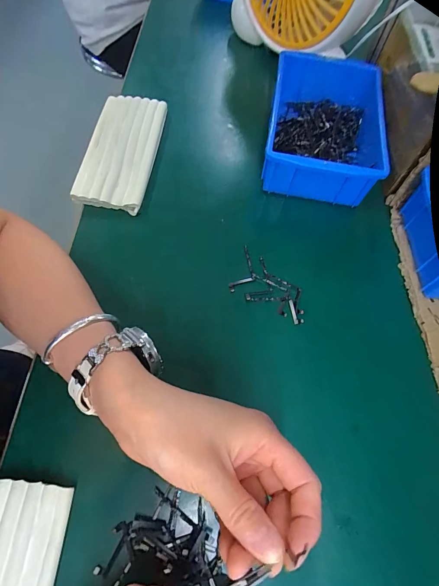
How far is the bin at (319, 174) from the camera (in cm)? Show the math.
Opposite edges: (321, 56), (321, 202)
Physical size ≈ 18.4 cm
Size in the image = 202 − 56 = 146 px
Focal length ≈ 330 px
Depth = focal length × physical size ÷ size in the image = 330 × 18.4 ÷ 146 = 41.6 cm
